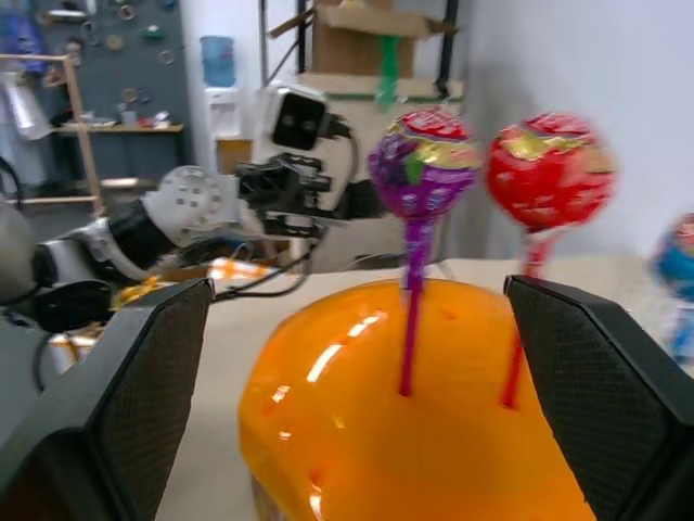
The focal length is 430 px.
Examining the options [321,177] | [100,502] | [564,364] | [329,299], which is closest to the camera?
[100,502]

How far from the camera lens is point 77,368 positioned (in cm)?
6.3

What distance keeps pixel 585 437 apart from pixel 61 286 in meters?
0.371

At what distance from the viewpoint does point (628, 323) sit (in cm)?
7.0

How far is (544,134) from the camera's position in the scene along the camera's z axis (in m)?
0.147

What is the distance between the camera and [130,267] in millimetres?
355

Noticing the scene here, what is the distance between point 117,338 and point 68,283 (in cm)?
32.3

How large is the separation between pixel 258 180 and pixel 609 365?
258mm

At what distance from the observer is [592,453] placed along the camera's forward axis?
0.069 m

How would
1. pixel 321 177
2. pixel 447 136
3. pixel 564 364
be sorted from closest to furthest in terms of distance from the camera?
1. pixel 564 364
2. pixel 447 136
3. pixel 321 177

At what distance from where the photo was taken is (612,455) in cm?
6.5

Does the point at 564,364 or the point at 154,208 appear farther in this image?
the point at 154,208

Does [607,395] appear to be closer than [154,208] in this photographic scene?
Yes

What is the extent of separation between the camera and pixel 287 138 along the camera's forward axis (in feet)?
0.984

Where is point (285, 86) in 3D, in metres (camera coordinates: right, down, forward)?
(-0.038, -0.119, 0.292)

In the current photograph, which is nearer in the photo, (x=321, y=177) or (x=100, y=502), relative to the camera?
(x=100, y=502)

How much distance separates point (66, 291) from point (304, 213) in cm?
20.1

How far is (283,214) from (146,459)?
0.816 feet

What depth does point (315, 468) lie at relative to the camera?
0.150 meters

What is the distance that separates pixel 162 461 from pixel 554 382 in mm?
72

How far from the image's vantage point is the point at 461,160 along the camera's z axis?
145mm

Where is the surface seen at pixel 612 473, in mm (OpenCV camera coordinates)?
(41, 33, 65)

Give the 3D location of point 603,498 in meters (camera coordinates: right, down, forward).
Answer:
(0.042, 0.038, 0.068)
